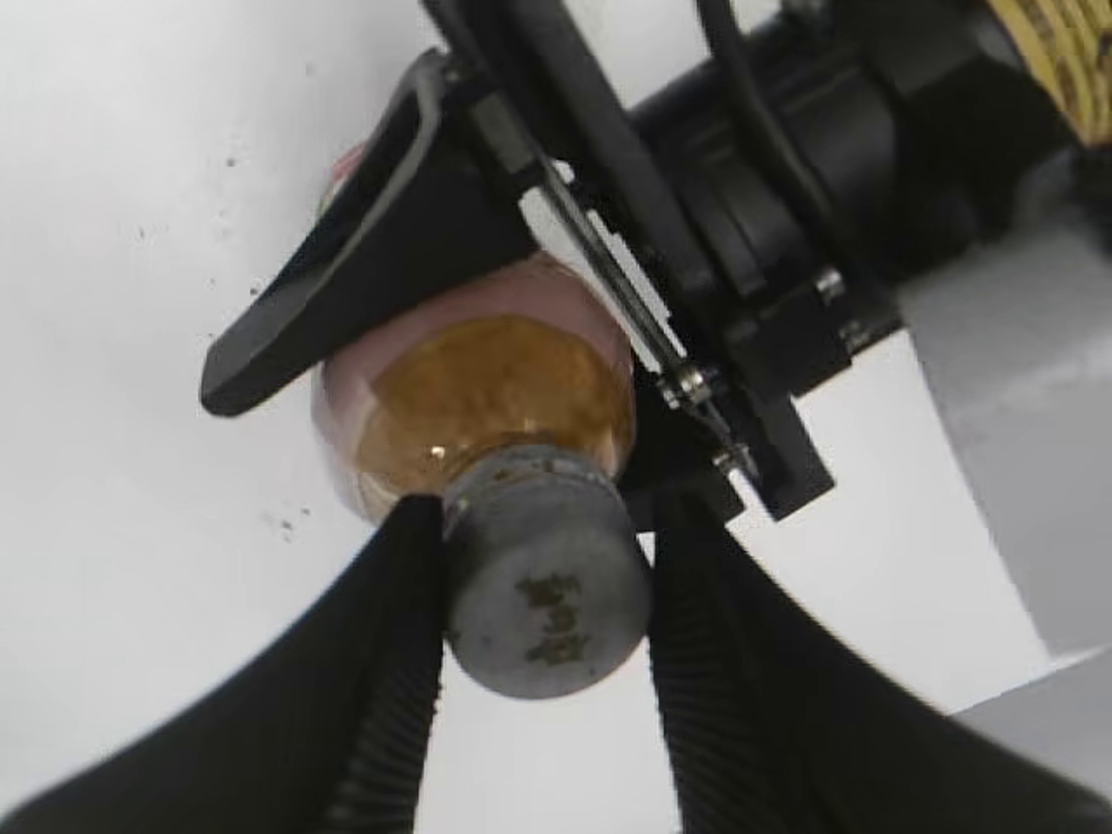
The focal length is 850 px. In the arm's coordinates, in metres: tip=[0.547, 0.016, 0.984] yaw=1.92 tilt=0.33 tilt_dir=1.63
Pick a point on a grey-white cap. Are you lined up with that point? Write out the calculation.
Grey-white cap: pixel (542, 596)
Spot straight below the gripper: (552, 564)
Offset right in the image ≈ -0.005 m
Offset up in the image ≈ 0.006 m (measured parallel to the ground, though from here the point appears below the landing spot)
Image right, in the arm's axes = (cos(yaw), sin(yaw)) = (cos(1.92), sin(1.92)) = (-0.342, 0.940)
Image up, in the arm's axes = (-sin(yaw), cos(yaw)) = (-0.940, -0.342)
Move = offset right × image right + offset up × image up = -0.005 × (-0.342, 0.940) + 0.006 × (-0.940, -0.342) = (-0.004, -0.007) m
Goal = tip + move = (0.547, 0.016) + (-0.004, -0.007) = (0.543, 0.009) m
Length of the move = √((-0.004)² + (-0.007)²) = 0.008 m
Lined up (within 0.02 m)? 0.008 < 0.02, so yes
